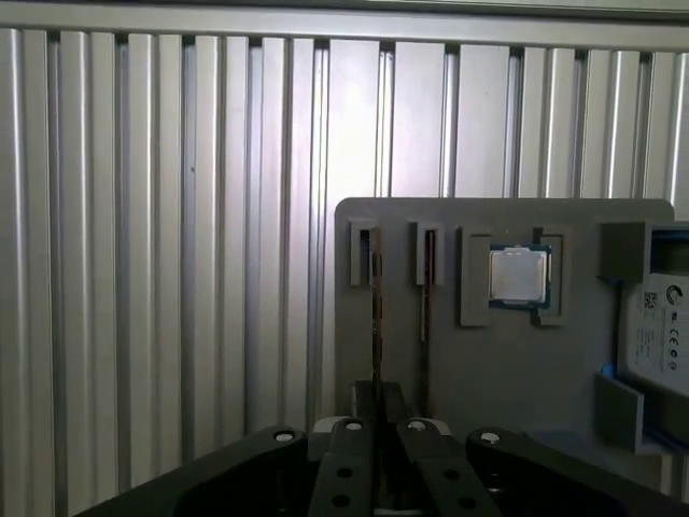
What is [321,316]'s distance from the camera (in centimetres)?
26.2

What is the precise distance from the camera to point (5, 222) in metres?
0.254

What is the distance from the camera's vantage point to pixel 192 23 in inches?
9.81

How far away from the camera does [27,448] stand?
0.263 meters

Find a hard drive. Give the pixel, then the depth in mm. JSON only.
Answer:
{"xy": [659, 324], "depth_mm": 221}

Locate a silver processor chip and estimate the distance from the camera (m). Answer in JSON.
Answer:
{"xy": [519, 275], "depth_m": 0.245}

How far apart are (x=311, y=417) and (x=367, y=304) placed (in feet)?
0.262

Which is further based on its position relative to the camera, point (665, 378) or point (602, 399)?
point (602, 399)

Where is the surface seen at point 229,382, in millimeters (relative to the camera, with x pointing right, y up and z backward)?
(-71, -74, -262)

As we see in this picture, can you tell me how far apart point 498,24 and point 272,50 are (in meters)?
0.136

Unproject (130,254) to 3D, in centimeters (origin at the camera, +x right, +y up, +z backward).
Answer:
(-13.0, 0.5, -25.6)

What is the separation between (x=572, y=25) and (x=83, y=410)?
0.380 m

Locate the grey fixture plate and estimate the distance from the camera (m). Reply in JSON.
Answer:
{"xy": [506, 377], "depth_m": 0.258}

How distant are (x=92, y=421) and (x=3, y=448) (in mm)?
57

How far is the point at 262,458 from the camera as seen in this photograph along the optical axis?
0.096 meters

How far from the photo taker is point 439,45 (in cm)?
25.1

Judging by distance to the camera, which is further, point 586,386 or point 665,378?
point 586,386

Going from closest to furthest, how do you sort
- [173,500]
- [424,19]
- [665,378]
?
1. [173,500]
2. [665,378]
3. [424,19]

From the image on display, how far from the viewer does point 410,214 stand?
25.1 centimetres

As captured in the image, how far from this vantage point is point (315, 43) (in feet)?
0.827
